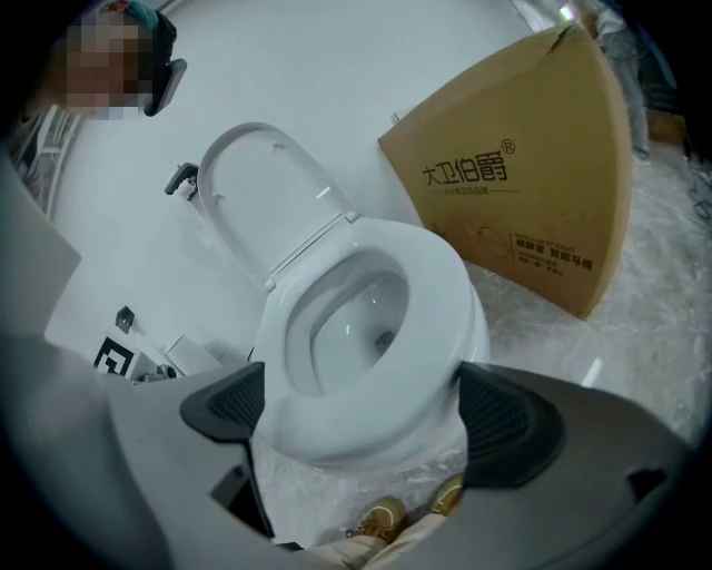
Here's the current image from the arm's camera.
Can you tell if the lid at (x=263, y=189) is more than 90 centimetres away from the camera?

no

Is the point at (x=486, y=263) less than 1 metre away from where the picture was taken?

yes

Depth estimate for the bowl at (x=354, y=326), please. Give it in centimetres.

48.5 centimetres

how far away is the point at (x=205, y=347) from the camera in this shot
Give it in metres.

0.858 metres

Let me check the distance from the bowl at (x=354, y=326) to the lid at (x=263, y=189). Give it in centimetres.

51.5 centimetres

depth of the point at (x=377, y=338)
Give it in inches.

19.6 inches

